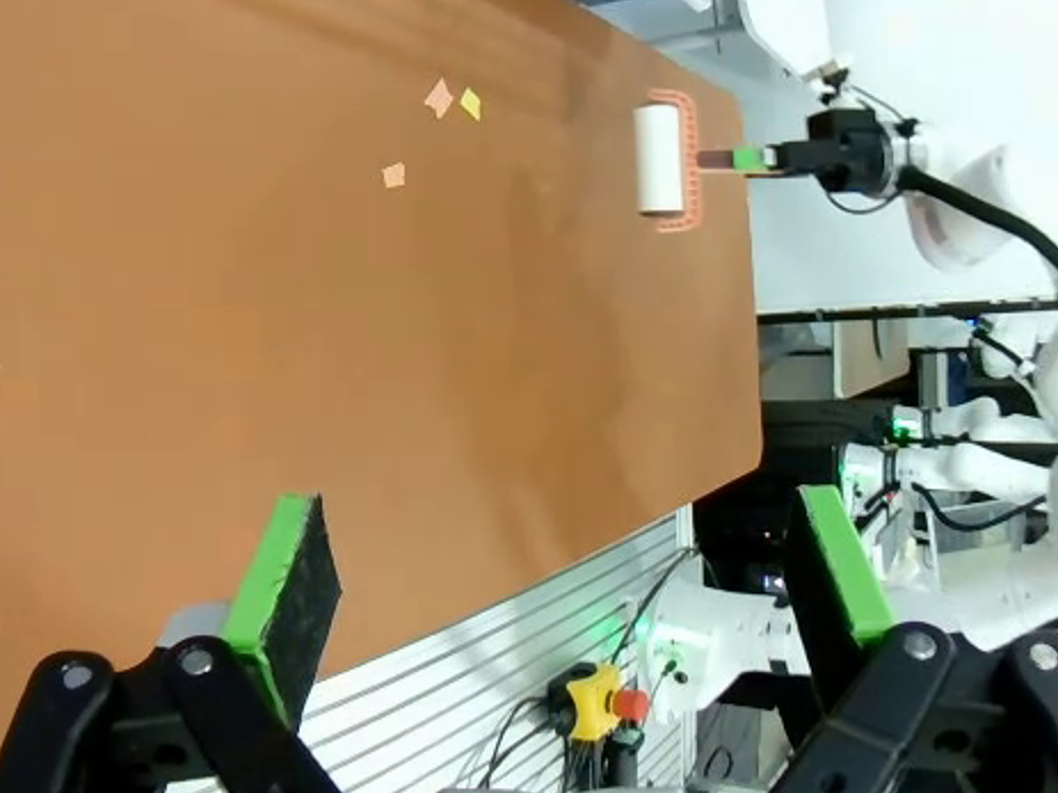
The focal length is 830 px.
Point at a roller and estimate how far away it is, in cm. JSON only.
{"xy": [659, 119], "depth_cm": 76.1}
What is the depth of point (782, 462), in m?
2.025
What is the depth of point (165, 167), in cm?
43.5
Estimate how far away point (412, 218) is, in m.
0.617
